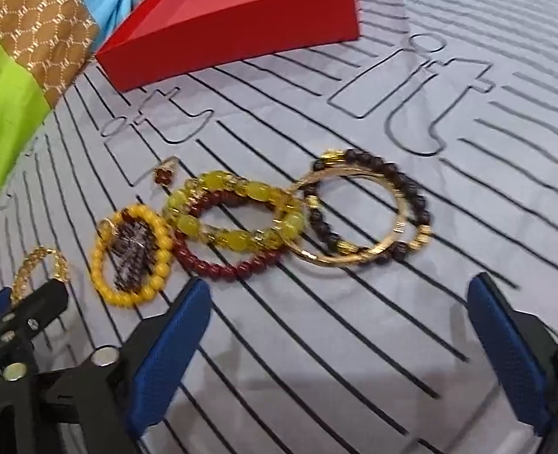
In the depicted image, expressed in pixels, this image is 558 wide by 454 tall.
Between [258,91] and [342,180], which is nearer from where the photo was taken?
[342,180]

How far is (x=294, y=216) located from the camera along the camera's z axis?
17.1 cm

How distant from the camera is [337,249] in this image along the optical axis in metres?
0.163

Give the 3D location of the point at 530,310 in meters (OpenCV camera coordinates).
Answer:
(0.100, 0.037, 0.118)

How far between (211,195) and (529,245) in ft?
0.541

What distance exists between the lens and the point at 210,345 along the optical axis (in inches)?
6.30

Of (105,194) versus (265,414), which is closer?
(265,414)

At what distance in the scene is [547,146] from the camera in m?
0.149

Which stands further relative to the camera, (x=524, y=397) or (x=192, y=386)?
(x=192, y=386)

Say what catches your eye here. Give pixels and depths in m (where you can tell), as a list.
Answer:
- box [244, 21]: 0.241 m
- bracelets [244, 224]

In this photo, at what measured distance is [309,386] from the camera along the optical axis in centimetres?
13.7

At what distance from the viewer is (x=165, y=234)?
7.59 inches

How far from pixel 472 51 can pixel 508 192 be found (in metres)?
0.123

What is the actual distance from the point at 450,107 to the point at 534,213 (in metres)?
0.082

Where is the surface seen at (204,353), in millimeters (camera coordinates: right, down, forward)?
(-35, 58, 158)

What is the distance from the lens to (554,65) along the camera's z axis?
0.173 metres

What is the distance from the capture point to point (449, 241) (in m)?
0.147

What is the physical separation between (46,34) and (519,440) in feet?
1.869
